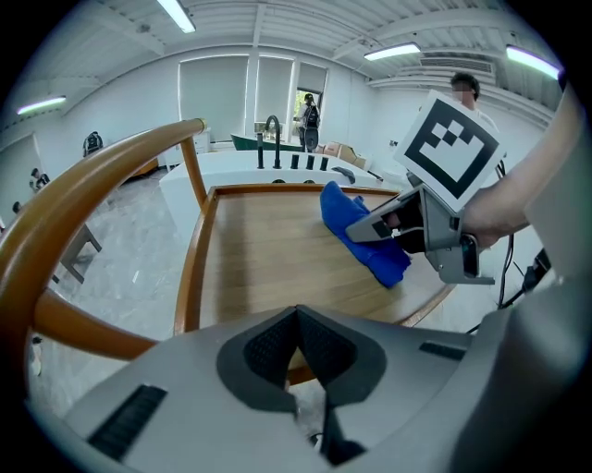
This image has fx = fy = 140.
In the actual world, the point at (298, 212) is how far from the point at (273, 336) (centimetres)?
19.5 centimetres

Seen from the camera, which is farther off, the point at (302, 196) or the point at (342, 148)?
the point at (342, 148)

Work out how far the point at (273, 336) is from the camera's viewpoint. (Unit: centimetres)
7.6 centimetres

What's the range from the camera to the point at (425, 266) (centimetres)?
18.8 centimetres

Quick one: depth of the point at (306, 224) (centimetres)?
22.1 centimetres

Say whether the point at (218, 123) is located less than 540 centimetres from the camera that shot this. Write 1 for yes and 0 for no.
1

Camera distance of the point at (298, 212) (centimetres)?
23.9 centimetres

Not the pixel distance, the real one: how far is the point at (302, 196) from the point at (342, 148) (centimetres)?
294.4 centimetres

